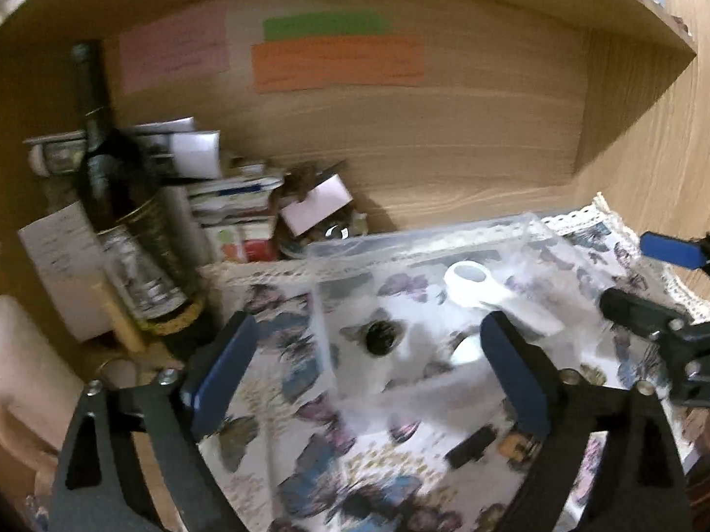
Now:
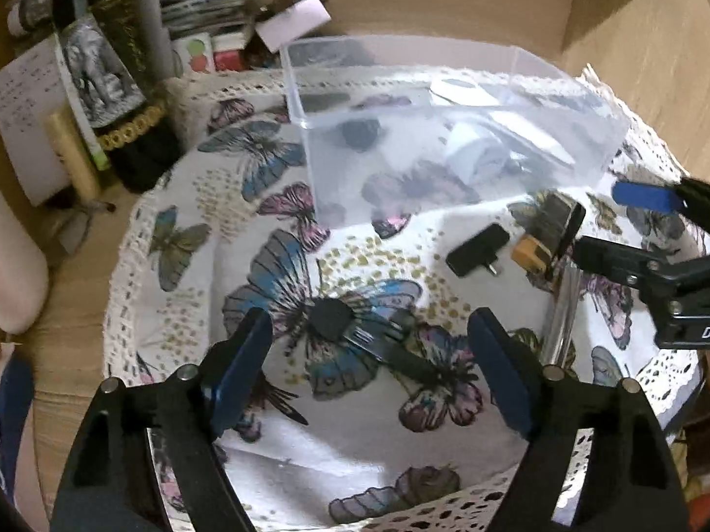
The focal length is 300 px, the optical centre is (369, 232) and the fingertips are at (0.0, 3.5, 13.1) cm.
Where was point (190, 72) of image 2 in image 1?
[222, 260]
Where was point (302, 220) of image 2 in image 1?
[334, 425]
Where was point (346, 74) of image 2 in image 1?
[367, 257]
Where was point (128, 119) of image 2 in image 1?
[172, 316]
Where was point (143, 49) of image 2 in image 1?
[175, 239]
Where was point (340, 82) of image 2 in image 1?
[362, 264]
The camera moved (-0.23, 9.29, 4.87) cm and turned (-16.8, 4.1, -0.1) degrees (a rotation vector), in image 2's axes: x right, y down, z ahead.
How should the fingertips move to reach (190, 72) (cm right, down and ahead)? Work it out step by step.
Match in image 1: (222, 260)
Lens distortion: too large to triangulate
Depth by eye ≈ 20.9 cm
Right of the camera ≈ -16.3 cm
Down from the camera ≈ -14.5 cm
From the fingertips = (right, down, depth) - fingertips = (-16.3, -14.5, 20.9) - (0.0, 3.5, 13.1) = (-16.3, -18.0, 7.8) cm
Between the fingers? no
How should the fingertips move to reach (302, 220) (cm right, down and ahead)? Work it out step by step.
Match in image 1: (334, 425)
Lens distortion: too large to triangulate
Depth by eye ≈ 17.4 cm
Right of the camera = (x - centre x) × depth / focal length = (302 - 369) × 17.4 / 300 = -3.9 cm
Down from the camera = (y - centre y) × depth / focal length = (220 - 232) × 17.4 / 300 = -0.7 cm
From the fingertips = (right, down, depth) - fingertips = (-3.9, -0.7, 17.4) - (0.0, 3.5, 13.1) = (-3.9, -4.2, 4.3) cm
Between the fingers? no
